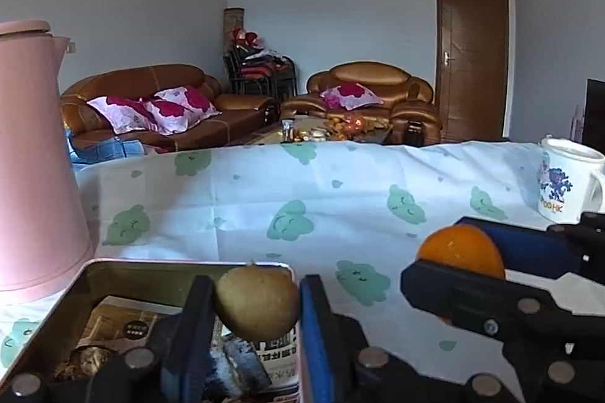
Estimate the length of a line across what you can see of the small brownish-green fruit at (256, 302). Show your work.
True size ≈ 2.3 cm
Endpoints: (256, 265), (258, 341)
Apparent size = √((258 - 256)² + (341 - 265)²) = 76 px
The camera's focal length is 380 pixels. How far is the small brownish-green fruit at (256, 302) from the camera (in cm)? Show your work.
Distance = focal length × true size / apparent size = 380 × 2.3 / 76 = 11.5 cm
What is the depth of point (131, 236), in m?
0.38
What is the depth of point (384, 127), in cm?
240.7
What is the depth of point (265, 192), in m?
0.43
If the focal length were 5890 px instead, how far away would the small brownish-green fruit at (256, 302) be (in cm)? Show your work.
Distance = focal length × true size / apparent size = 5890 × 2.3 / 76 = 178.2 cm
